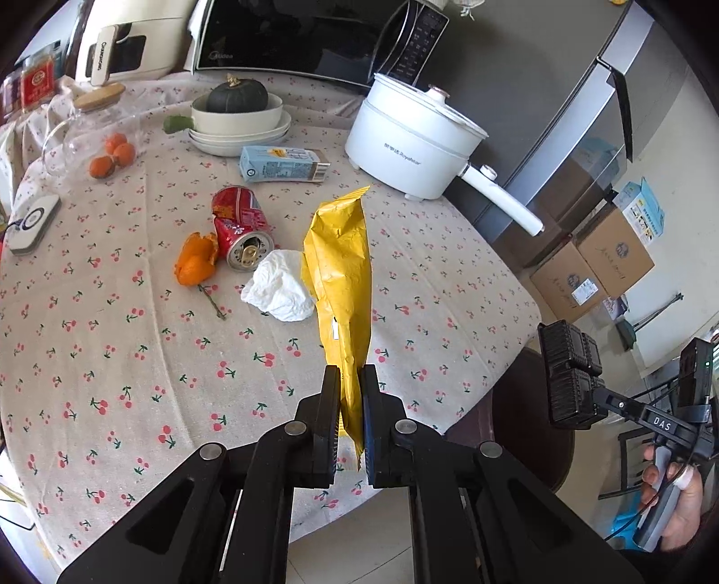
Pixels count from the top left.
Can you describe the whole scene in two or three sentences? A table with a patterned cloth holds a few bits of trash in the middle, with bowls, a glass jug and kitchen appliances toward the back. A gripper reaches in from the bottom with an item in its jaws. On the right, a hand holds another handheld device, with cardboard boxes on the floor behind it.
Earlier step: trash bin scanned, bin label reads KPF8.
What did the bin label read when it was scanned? The bin label read KPF8.
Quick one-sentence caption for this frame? A black two-jaw gripper is holding up a yellow wrapper over a kitchen table with some trash and cookware on it.
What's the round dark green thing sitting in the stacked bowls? A dark green squash or pumpkin
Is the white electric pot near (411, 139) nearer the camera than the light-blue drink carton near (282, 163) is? No
